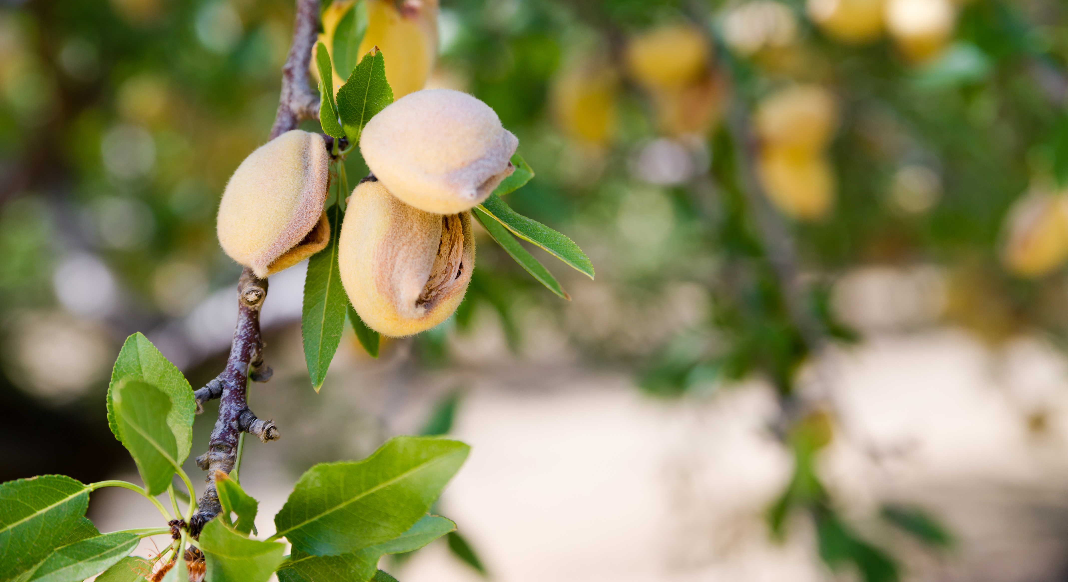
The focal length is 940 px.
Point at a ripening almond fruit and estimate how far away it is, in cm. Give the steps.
Location: (438, 150)
Endpoints: (360, 140), (511, 158)
Size in pixels = sqrt((511 - 360)**2 + (158 - 140)**2) = 152 px
Real size ~ 3.7 cm
Distance = focal length * real size / size in pixels = 940 * 3.7 / 152 = 22.9 cm
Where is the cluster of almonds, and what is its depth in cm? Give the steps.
Location: (380, 210)
Endpoints: (222, 245), (513, 170)
Size in pixels = sqrt((513 - 222)**2 + (245 - 170)**2) = 301 px
Real size ~ 7.6 cm
Distance = focal length * real size / size in pixels = 940 * 7.6 / 301 = 23.7 cm
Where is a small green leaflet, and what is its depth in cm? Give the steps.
Location: (369, 494)
Endpoints: (272, 537), (469, 447)
Size in pixels = sqrt((469 - 272)**2 + (537 - 447)**2) = 217 px
Real size ~ 5.1 cm
Distance = focal length * real size / size in pixels = 940 * 5.1 / 217 = 22.1 cm
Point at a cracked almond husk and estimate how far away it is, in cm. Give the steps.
Location: (403, 261)
Endpoints: (356, 188), (442, 320)
Size in pixels = sqrt((442 - 356)**2 + (320 - 188)**2) = 158 px
Real size ~ 4.0 cm
Distance = focal length * real size / size in pixels = 940 * 4.0 / 158 = 23.8 cm
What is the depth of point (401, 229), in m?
0.241
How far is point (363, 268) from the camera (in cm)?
23.7
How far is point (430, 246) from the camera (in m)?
0.243
